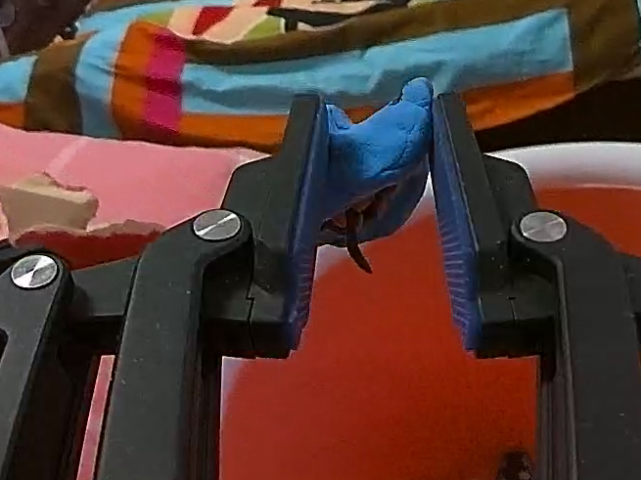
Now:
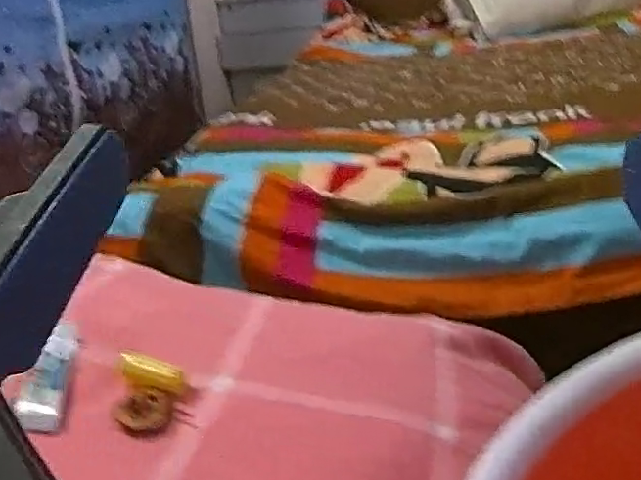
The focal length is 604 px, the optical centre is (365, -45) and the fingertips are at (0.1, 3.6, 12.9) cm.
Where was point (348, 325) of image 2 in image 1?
[151, 156]
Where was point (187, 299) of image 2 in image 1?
[16, 145]
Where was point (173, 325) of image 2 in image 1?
out of view
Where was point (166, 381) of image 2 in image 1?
out of view
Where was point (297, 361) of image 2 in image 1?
[91, 192]
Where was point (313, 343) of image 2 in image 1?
[113, 176]
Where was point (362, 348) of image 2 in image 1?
[161, 179]
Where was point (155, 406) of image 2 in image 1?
out of view
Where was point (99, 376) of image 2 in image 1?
out of view
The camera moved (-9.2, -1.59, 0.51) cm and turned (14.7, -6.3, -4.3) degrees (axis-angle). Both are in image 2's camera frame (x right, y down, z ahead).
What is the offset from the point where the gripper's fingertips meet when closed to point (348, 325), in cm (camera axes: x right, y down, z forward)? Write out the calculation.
In image 1: (151, 156)
Lens distortion: too large to triangulate
Depth ≈ 28.5 cm
Right of the camera ≈ -0.9 cm
Down from the camera ≈ 20.2 cm
From the fingertips = (right, down, depth) − fingertips = (-0.9, 20.2, 28.5) − (0.1, 3.6, 12.9) = (-1.0, 16.6, 15.6) cm
Between the fingers? no
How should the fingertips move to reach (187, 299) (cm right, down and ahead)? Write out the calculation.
In image 1: (16, 145)
Lens distortion: too large to triangulate
Depth ≈ 29.2 cm
Right of the camera ≈ -10.1 cm
Down from the camera ≈ 19.6 cm
From the fingertips = (right, down, depth) − fingertips = (-10.1, 19.6, 29.2) − (0.1, 3.6, 12.9) = (-10.2, 16.0, 16.3) cm
Between the fingers? no
